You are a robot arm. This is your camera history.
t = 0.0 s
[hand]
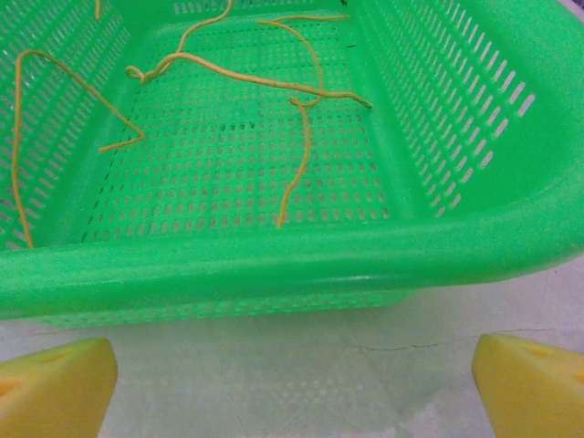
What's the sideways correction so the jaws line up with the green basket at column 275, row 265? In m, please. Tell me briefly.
0.004 m to the left.
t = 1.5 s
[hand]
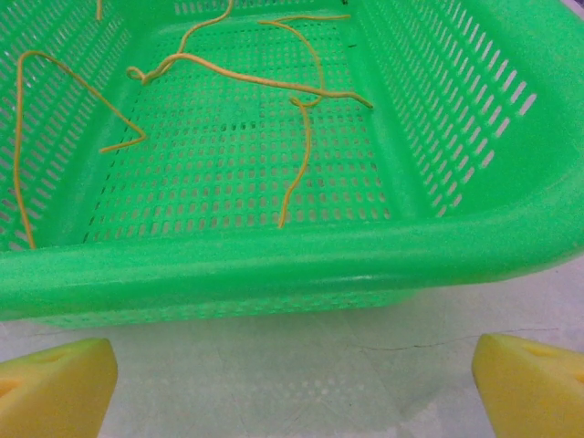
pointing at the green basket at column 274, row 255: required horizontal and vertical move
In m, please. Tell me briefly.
Just 0.004 m to the left and 0.035 m up.
